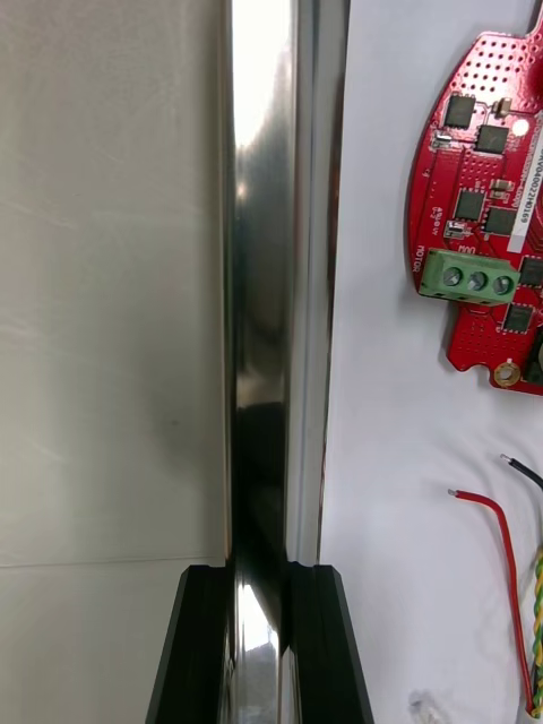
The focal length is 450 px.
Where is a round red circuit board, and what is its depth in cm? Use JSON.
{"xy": [481, 225], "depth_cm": 10.7}
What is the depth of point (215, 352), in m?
0.114
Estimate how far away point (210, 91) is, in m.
0.096
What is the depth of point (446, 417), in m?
0.123
